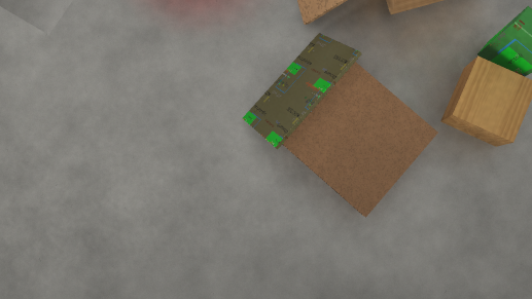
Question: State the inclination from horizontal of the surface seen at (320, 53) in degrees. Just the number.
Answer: 52

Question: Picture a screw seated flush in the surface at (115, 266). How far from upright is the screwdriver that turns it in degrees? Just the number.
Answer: 0

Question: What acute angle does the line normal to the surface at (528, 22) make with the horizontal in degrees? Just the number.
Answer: 90

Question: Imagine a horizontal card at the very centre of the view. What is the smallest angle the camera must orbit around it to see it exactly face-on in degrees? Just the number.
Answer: 6

